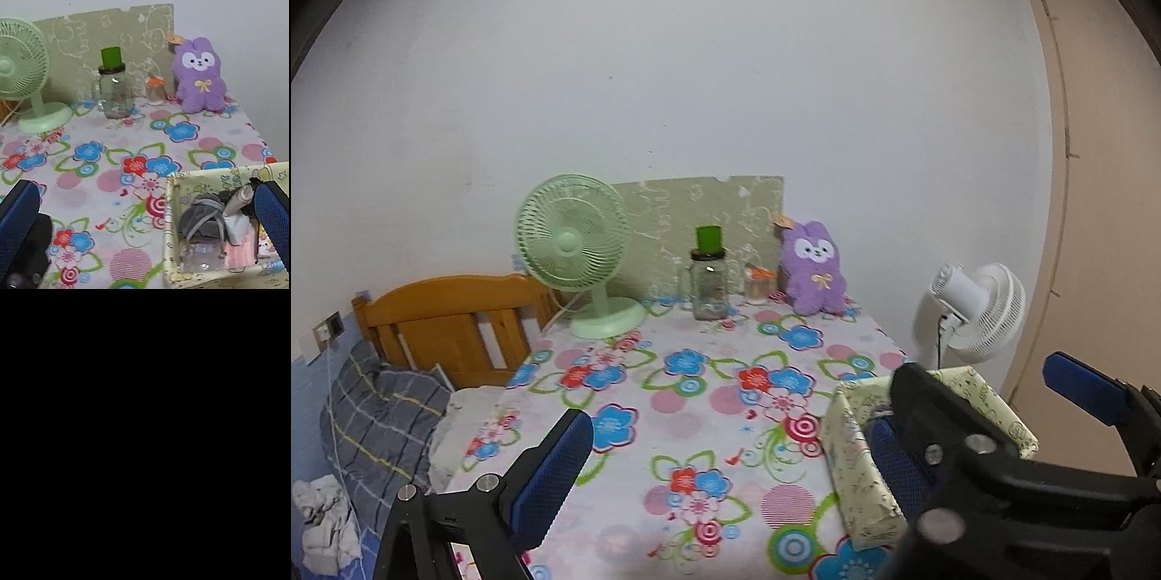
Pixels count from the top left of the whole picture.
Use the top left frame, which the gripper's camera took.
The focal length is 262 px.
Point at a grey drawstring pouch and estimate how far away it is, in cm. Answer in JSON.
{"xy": [201, 218], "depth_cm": 26.5}
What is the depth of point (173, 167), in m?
0.494
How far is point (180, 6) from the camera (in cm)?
71.6
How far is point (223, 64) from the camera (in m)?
0.788
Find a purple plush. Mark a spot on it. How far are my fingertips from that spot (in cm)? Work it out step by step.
Where the fingertips would meet: at (148, 180), depth ~ 12.9 cm
Purple plush: at (198, 74), depth ~ 67.4 cm
Ahead = object depth - fingertip depth = 67.4 - 12.9 = 54.5 cm
Right of the fingertips ~ 13.6 cm
Down from the fingertips ~ -12.4 cm
Total distance = sqrt(ahead**2 + right**2 + down**2) = sqrt(54.5**2 + 13.6**2 + (-12.4)**2) = 57.5 cm
